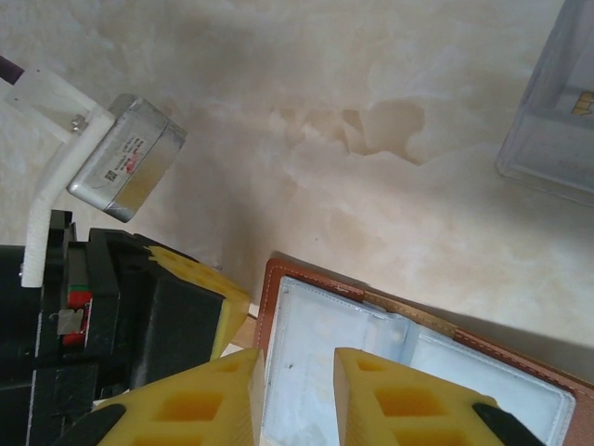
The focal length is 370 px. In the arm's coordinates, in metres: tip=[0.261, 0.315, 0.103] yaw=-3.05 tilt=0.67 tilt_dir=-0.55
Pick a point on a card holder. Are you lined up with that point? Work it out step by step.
Card holder: pixel (316, 321)
Going straight down, the gripper lands at: (403, 290)
Gap right in the image: about -0.041 m
Gap up in the image: about -0.019 m
Image right, in the arm's axes = (cos(yaw), sin(yaw)) = (cos(-3.05), sin(-3.05)) = (-0.996, -0.091)
Image up, in the arm's axes = (-sin(yaw), cos(yaw)) = (0.091, -0.996)
Move = gap right * image right + gap up * image up = -0.041 * (-0.996, -0.091) + (-0.019) * (0.091, -0.996) = (0.039, 0.023) m
New position = tip + move = (0.261, 0.315) + (0.039, 0.023) = (0.300, 0.338) m
Distance to move = sqrt(0.039^2 + 0.023^2) = 0.045 m
Lined up (within 0.02 m)? 0.045 >= 0.02, so no
